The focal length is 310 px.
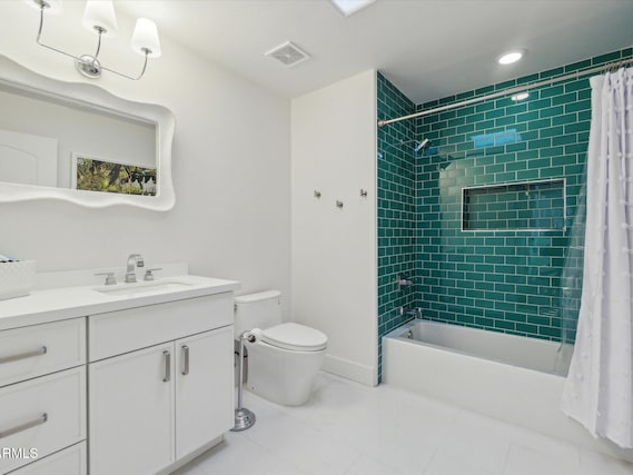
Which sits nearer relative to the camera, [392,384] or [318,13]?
[318,13]

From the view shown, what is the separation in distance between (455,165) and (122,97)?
2635 millimetres

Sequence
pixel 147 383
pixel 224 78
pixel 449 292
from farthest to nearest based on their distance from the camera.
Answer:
1. pixel 449 292
2. pixel 224 78
3. pixel 147 383

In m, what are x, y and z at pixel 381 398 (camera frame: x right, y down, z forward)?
(0.46, 1.16, 2.23)

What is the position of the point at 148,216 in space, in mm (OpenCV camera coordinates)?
(-1028, -130, 1876)

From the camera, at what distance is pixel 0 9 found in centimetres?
137

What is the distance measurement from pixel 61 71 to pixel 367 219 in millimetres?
2025

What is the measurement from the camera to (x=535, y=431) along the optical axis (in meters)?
1.85

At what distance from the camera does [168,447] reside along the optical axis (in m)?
1.39

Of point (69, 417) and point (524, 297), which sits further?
point (524, 297)

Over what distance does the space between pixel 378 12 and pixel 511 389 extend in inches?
95.3

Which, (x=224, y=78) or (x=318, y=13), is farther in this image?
(x=224, y=78)

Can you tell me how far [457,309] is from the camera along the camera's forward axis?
287cm

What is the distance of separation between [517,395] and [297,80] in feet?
9.00

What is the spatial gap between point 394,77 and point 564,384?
243 cm

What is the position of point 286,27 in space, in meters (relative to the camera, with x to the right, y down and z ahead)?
(-0.19, -1.30, 1.90)

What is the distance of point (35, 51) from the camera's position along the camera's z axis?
4.79 ft

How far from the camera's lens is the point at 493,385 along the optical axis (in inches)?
79.2

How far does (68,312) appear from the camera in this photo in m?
1.10

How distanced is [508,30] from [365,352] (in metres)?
2.41

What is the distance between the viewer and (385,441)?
5.77 ft

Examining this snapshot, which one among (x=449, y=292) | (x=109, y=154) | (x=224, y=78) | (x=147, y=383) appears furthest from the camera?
(x=449, y=292)

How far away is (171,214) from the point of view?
1990mm
